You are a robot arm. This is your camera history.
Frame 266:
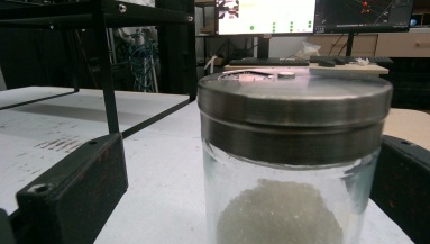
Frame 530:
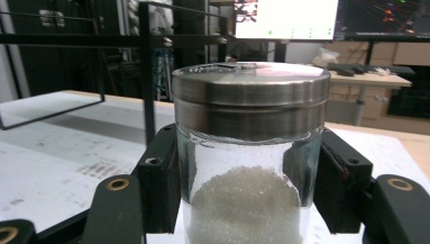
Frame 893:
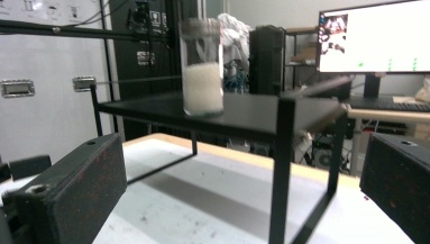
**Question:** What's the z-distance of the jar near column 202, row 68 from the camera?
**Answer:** Around 26.0cm.

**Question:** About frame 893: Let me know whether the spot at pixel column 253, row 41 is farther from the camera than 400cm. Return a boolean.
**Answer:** False

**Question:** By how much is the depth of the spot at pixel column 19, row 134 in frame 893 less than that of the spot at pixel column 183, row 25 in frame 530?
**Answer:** 89.5cm.

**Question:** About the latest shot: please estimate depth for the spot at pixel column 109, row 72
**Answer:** Around 189.0cm.

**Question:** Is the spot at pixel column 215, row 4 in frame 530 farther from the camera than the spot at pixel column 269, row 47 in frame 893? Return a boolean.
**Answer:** True

